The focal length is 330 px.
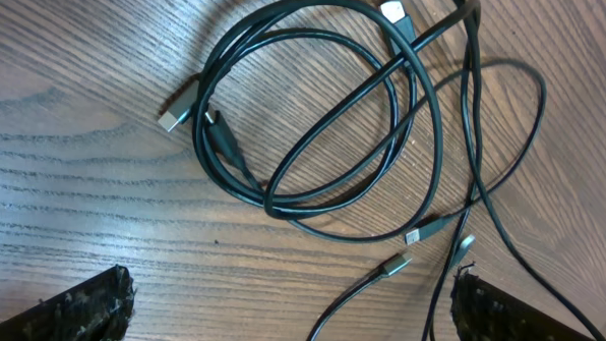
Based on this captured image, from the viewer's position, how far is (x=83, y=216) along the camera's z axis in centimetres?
16.3

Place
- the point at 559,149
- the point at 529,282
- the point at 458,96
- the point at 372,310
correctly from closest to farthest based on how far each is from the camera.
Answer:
the point at 458,96 < the point at 372,310 < the point at 559,149 < the point at 529,282

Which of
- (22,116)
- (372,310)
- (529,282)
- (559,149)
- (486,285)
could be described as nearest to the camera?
(486,285)

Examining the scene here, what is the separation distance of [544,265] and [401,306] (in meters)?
0.274

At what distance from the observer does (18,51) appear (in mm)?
128

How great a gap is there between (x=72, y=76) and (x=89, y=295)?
10.7cm

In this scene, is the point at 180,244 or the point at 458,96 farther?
the point at 458,96

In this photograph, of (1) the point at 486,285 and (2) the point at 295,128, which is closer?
(1) the point at 486,285

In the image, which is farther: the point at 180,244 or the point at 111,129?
the point at 180,244

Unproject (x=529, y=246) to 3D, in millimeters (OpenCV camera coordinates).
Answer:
(286, 97, 419)

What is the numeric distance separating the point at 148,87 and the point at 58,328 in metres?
0.116

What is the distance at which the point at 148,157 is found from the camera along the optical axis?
16.6 centimetres

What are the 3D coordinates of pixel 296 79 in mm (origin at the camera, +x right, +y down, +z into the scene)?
(-4, -51, 186)

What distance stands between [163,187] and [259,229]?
6.8 cm

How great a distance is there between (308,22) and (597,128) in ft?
1.271

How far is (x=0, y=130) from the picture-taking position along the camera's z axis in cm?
13.5

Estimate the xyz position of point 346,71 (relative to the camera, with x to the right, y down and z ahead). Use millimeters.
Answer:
(26, -59, 199)

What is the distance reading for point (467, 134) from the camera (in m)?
0.270

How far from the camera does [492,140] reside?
294 mm

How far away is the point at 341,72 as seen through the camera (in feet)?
0.648

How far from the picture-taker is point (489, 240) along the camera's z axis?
1.191 ft

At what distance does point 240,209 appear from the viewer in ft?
0.666

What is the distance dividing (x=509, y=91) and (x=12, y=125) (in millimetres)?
332
